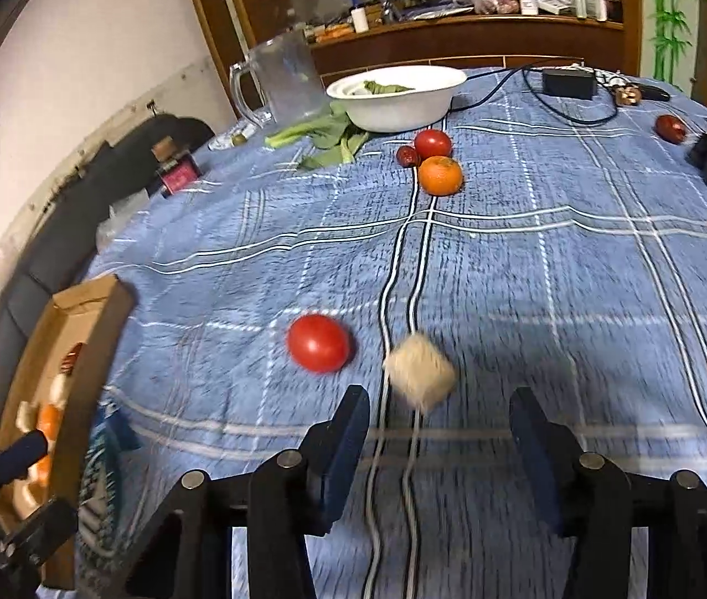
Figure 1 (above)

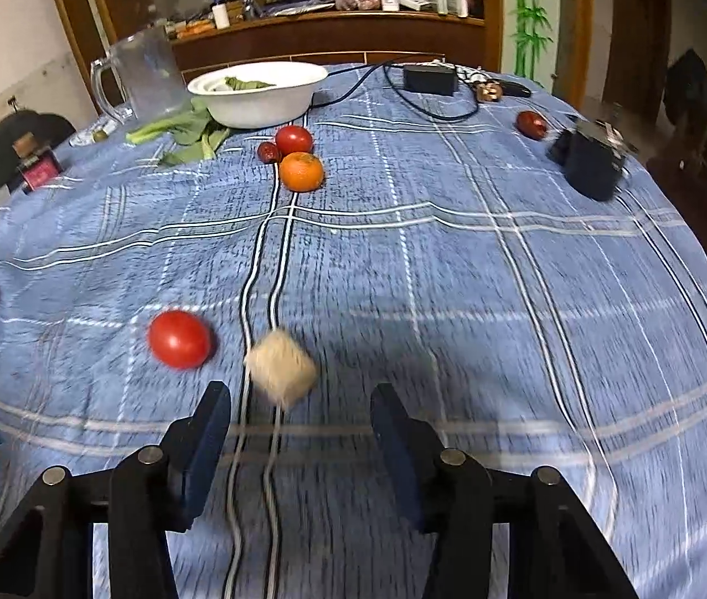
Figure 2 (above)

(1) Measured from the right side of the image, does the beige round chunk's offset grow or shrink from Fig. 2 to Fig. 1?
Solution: shrink
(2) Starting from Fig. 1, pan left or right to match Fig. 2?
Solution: right
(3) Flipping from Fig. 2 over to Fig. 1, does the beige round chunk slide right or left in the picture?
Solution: right
